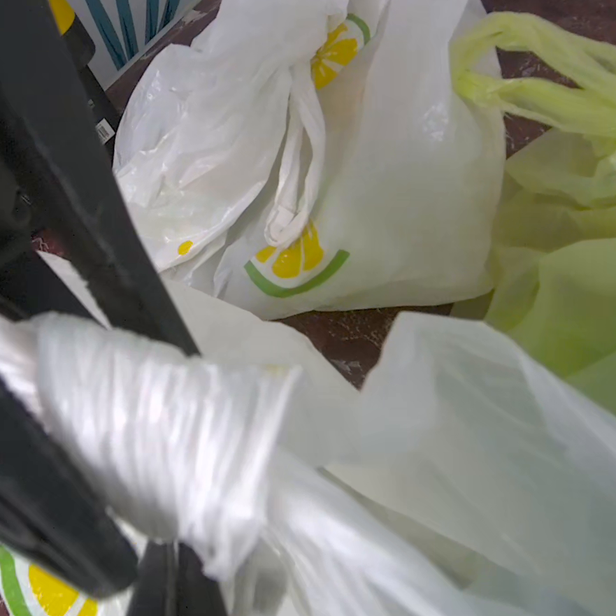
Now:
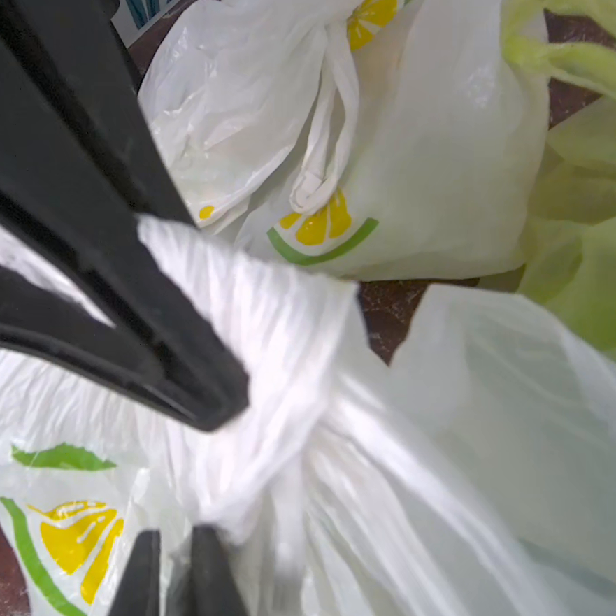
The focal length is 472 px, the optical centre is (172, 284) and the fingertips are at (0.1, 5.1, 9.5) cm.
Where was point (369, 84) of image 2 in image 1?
[334, 120]
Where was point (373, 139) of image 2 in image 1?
[340, 173]
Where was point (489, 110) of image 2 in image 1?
[445, 144]
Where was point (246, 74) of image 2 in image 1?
[216, 115]
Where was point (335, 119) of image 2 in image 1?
[304, 155]
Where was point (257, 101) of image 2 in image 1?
[228, 140]
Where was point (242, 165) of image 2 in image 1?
[218, 200]
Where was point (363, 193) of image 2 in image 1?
[334, 225]
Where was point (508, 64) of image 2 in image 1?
[462, 100]
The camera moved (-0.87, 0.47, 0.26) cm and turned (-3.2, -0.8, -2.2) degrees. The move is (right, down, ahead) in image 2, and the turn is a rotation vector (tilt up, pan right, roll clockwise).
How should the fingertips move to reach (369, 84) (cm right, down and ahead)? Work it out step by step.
Same point in image 1: (334, 120)
Lens distortion: small, but non-square pixels can throw off triangulation
Estimated depth ≈ 26.1 cm
Right of the camera ≈ 10.9 cm
Down from the camera ≈ -10.3 cm
Offset = (right, down, depth) - fingertips = (10.9, -10.3, 26.1) - (0.1, 5.1, 9.5) = (10.8, -15.4, 16.6) cm
Is that point where the fingertips would close? no
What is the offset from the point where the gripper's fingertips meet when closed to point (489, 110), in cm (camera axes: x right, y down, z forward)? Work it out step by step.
Same point in image 1: (445, 144)
Lens distortion: small
With the camera's turn undone = (445, 144) rotated by (3.2, 0.8, 2.2) degrees = (465, 125)
Parallax in x = 465 - 489 = -24 px
Pixels from centre = 465 - 172 = 293 px
Depth = (focal length × move right - pixels from centre × move ahead) / parallax = (472 × (-0.87) - 293 × 0.26) / (-24) = (-410.64 - 76.18) / (-24) = -486.82 / (-24) = 20.3 cm
Right of the camera ≈ 13.7 cm
Down from the camera ≈ -7.0 cm
Offset = (right, down, depth) - fingertips = (13.7, -7.0, 20.3) - (0.1, 5.1, 9.5) = (13.6, -12.1, 10.8) cm
Is that point where the fingertips would close? no
